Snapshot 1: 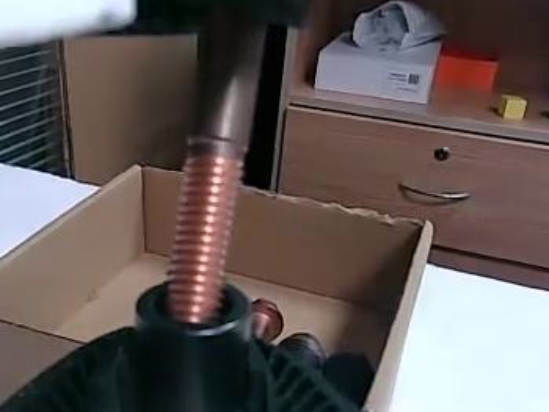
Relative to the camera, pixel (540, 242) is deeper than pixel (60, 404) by 1.000 meters.
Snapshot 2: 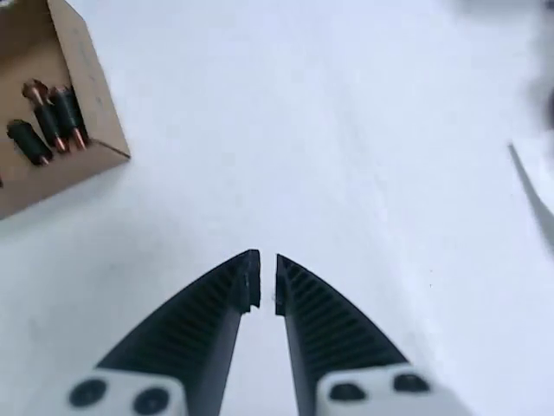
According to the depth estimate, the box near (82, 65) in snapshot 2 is 0.317 meters from the camera.
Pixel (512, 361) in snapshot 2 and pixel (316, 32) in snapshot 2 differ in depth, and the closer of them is pixel (512, 361) in snapshot 2.
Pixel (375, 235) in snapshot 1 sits 0.340 meters from the camera.
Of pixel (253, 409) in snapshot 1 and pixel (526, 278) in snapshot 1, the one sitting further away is pixel (526, 278) in snapshot 1.
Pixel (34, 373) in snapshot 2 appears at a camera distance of 0.317 meters.
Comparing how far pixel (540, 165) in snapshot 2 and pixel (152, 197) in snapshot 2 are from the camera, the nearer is pixel (540, 165) in snapshot 2.
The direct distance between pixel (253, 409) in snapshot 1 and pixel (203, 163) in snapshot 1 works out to 0.043 meters.
